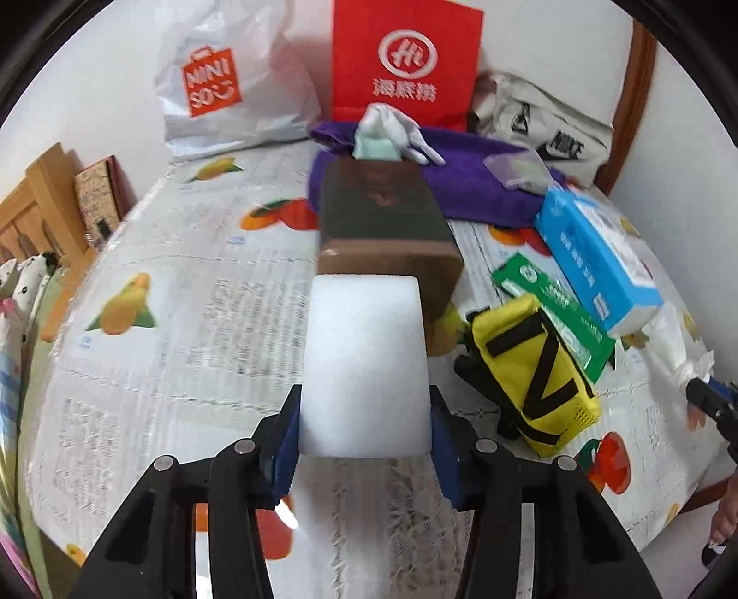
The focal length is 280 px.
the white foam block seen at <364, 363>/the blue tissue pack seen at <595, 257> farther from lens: The blue tissue pack.
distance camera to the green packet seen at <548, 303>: 19.5 cm.
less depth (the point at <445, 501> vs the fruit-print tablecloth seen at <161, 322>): The point at <445, 501>.
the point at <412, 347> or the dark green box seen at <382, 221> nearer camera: The point at <412, 347>.
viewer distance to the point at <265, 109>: 29.3 cm.
